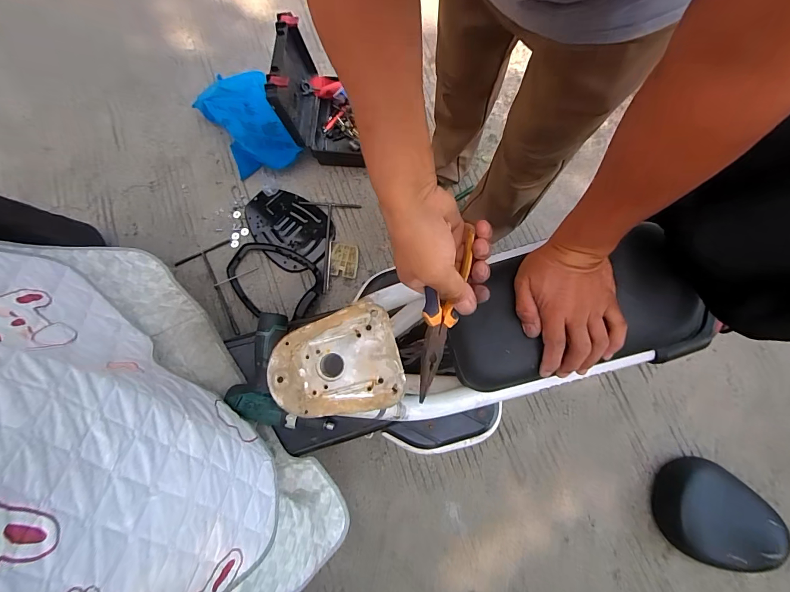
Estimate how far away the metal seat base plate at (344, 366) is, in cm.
41.4
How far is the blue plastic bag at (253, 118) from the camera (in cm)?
120.0
